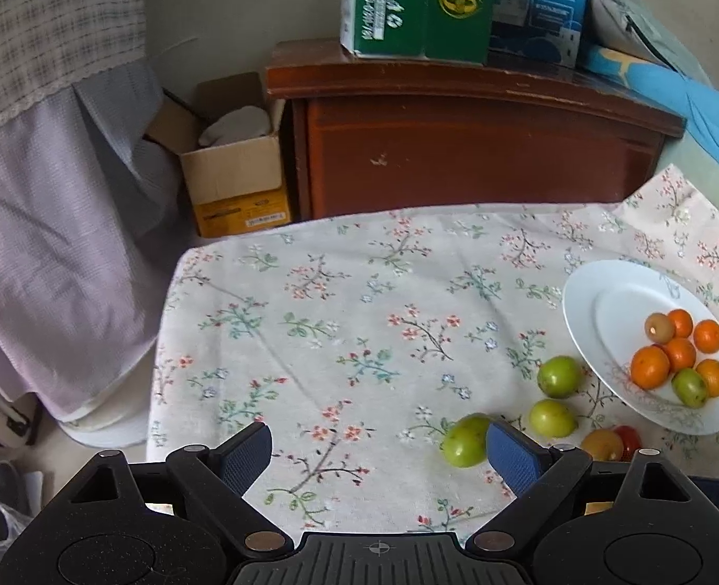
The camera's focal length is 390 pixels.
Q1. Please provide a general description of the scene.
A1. A gripper with two jaws is positioned over a cloth-covered surface, on which several small round fruits lie beside a plate holding more of them. Behind the surface stands a dark red-brown wooden cabinet with boxes on top. An open cardboard box and a draped lavender cloth are visible to the left.

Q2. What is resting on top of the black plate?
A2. The plate is white rather than black, and it holds small round fruits, mostly orange in color.

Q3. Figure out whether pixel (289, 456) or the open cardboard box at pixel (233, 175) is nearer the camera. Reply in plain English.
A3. Pixel (289, 456) sits closer.

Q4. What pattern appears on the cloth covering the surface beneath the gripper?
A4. Sprigs of small flowers and leaves.

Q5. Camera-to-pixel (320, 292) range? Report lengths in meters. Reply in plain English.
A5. 0.324 metres or so.

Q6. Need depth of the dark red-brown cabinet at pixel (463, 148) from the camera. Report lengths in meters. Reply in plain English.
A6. It's about 0.359 metres away.

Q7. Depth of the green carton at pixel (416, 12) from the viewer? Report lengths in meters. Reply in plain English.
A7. Maybe 0.257 metres.

